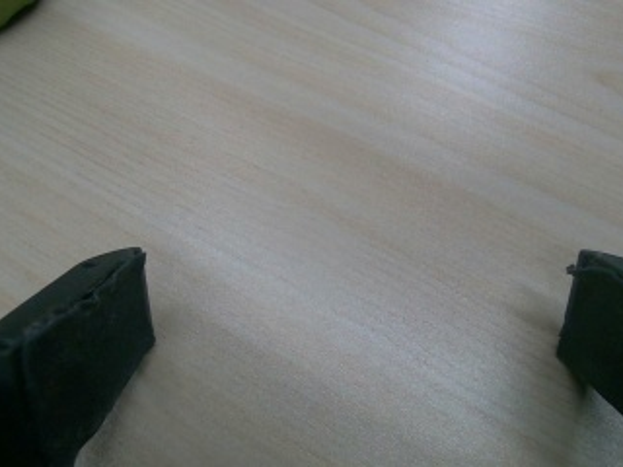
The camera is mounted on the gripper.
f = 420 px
For this image, determine the depth of the surface at (567,259). I need it in centimetres. Roughly is fine. Write numbers in words.
eleven centimetres
How far does the surface at (353,261) sit from the surface at (567,259)? I need it in centimetres. Roughly is fine. Write numbers in words.
five centimetres
Can you tell how far the surface at (353,261) is from the camera? I need it in centimetres. Roughly is fine. Write numbers in words.
eleven centimetres
From where this photo was taken, how far away is the surface at (16,232)? I need it in centimetres. Roughly is fine. Write numbers in words.
eleven centimetres
Give the 3D distance separating the surface at (553,298) and the surface at (390,405). I need it in centimetres. Roughly is fine. Write numbers in words.
five centimetres
Which one is deeper in the image, the surface at (553,298) or the surface at (180,78)?
the surface at (180,78)
How much distance separates the camera from the surface at (240,248)? I need it in centimetres. Roughly is fine. Write numbers in words.
eleven centimetres
